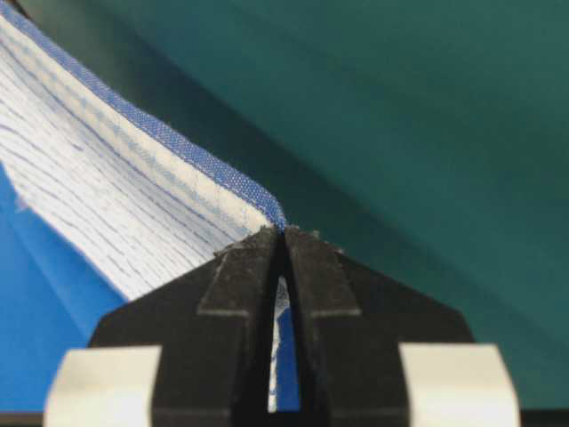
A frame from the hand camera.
The range from the camera to the surface at [47, 13] is 0.71 meters.
The depth of the surface at [57, 247] is 0.52 meters.
Between the surface at [68, 265] and the surface at [445, 167], the object deeper in the scene is the surface at [68, 265].
